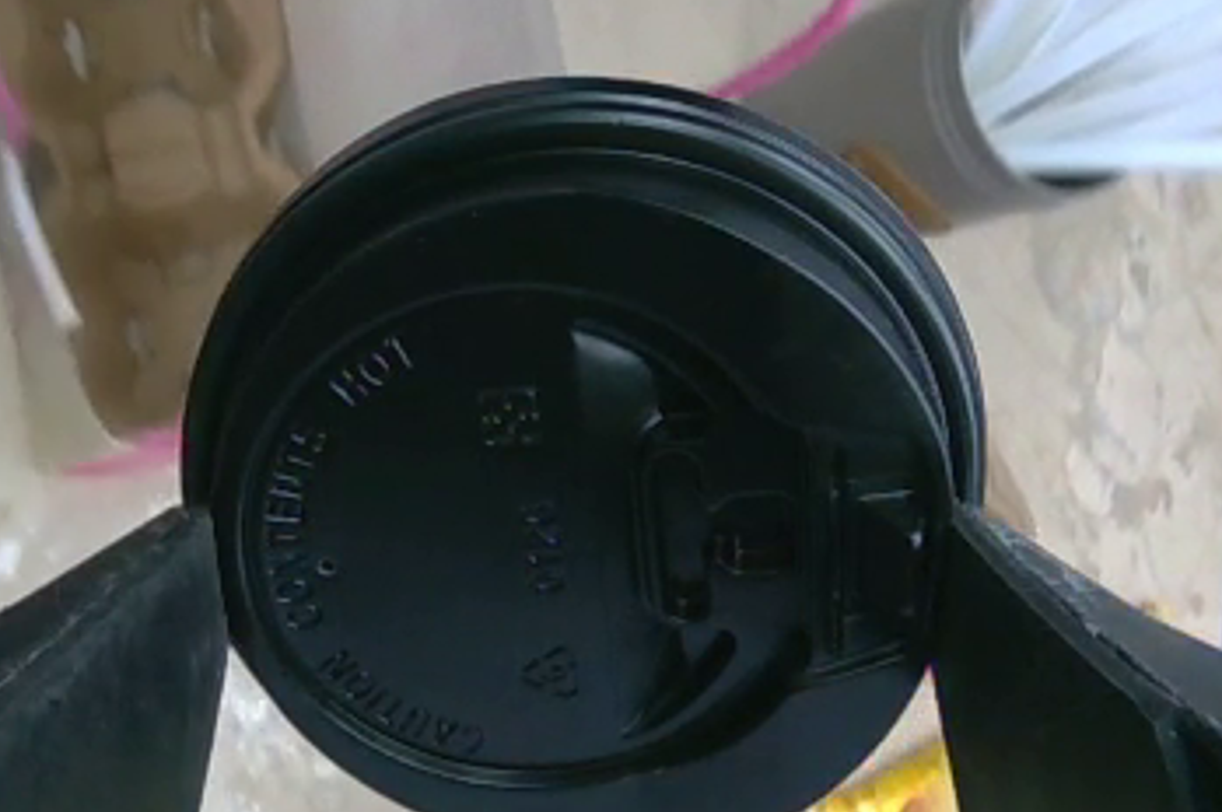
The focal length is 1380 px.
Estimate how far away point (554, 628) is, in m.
0.148
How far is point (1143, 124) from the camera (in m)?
0.536
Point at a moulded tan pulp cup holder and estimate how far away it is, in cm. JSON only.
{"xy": [134, 19], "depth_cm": 48.6}
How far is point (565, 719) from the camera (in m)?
0.152
